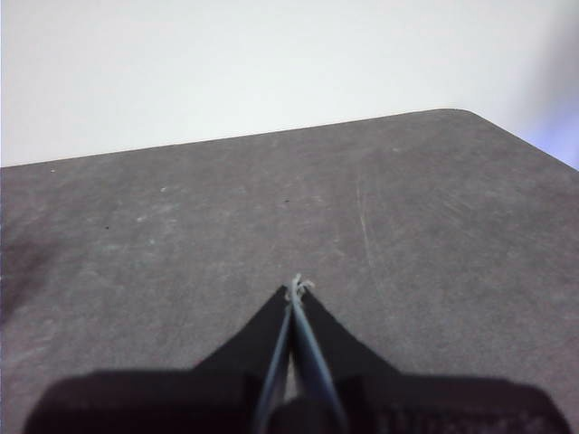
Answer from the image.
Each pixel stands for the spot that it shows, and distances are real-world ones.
The straight-line distance between point (x=530, y=292) and point (x=249, y=363) is 34 cm.
Out of point (x=249, y=363) and point (x=530, y=292), closest to the camera is point (x=249, y=363).
The camera sees point (x=32, y=320) at a depth of 37 cm.
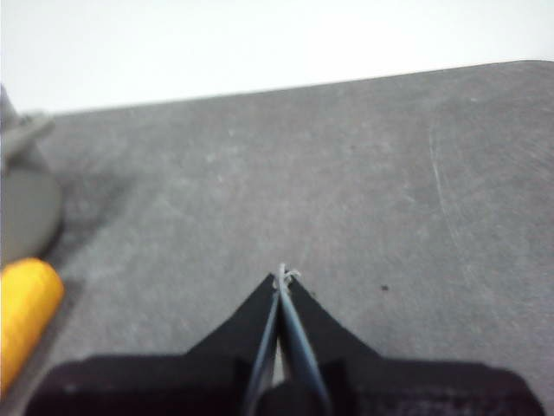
The straight-line distance between point (x=416, y=100) and point (x=23, y=35) is 67 cm.
Out of point (x=34, y=352) and point (x=416, y=100), closest to the camera is point (x=34, y=352).
The camera sees point (x=386, y=227) at a depth of 34 cm.
